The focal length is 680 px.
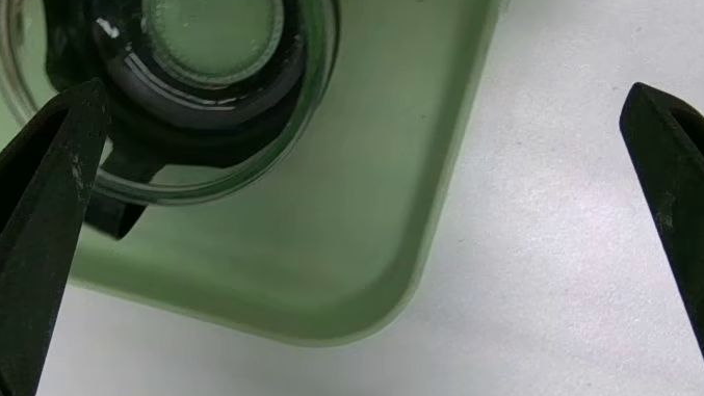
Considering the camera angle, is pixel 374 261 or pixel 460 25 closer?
pixel 460 25

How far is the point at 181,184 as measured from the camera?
6.33 inches

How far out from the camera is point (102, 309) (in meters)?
0.230

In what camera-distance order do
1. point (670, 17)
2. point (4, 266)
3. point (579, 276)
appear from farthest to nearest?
point (579, 276)
point (670, 17)
point (4, 266)

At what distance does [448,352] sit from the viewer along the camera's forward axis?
223mm

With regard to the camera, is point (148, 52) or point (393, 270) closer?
point (148, 52)

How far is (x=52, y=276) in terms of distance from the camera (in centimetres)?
9.3

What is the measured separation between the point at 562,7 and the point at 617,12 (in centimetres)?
1.4

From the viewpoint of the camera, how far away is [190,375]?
237 millimetres

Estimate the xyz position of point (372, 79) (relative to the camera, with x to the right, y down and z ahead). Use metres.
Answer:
(0.006, -0.033, 0.188)

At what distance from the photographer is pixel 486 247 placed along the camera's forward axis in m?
0.207

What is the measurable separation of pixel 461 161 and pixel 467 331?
0.057 metres

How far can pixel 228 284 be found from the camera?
22.0 centimetres

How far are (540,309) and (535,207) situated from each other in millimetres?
34

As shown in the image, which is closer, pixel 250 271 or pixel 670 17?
pixel 670 17

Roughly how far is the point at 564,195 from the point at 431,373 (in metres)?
0.073

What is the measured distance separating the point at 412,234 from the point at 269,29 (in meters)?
0.074

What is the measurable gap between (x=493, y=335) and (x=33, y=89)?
0.152 m

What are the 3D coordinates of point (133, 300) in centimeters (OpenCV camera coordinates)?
(-7.2, 3.3, 22.0)

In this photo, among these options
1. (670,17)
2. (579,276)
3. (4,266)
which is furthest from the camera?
(579,276)

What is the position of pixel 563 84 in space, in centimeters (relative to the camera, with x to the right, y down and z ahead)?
(5.7, -3.1, 18.5)

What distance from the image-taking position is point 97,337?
0.235 m

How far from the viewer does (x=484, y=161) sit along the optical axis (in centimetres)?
19.7
